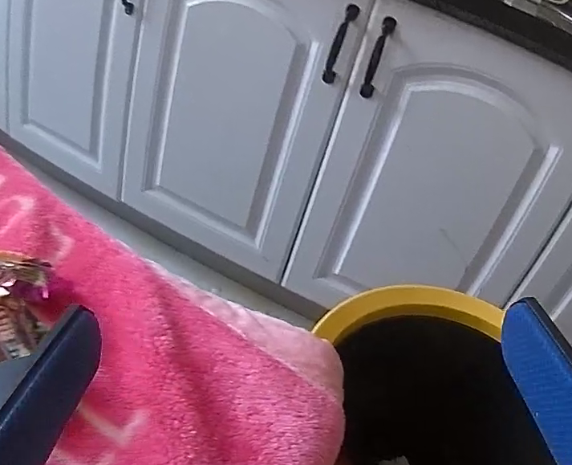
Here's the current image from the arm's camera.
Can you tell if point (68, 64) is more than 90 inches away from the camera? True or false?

False.

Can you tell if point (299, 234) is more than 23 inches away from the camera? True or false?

True.

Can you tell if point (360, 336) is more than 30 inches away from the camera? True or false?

False.

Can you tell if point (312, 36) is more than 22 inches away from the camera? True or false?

True.

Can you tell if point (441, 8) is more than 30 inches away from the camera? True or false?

False.

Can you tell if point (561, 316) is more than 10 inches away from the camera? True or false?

True.

